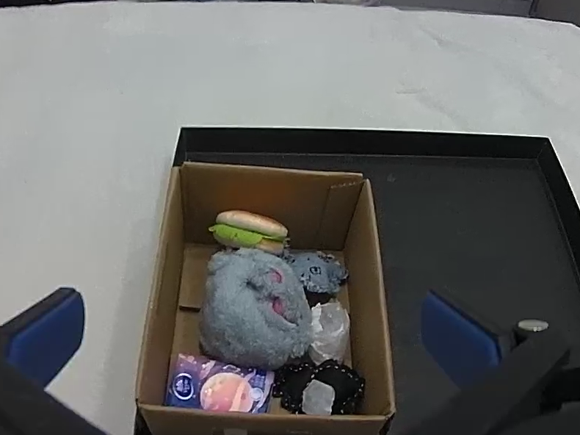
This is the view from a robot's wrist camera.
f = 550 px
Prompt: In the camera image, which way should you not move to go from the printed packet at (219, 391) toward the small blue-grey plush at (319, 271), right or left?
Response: Left.

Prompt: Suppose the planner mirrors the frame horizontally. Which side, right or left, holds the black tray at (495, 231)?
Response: Left.

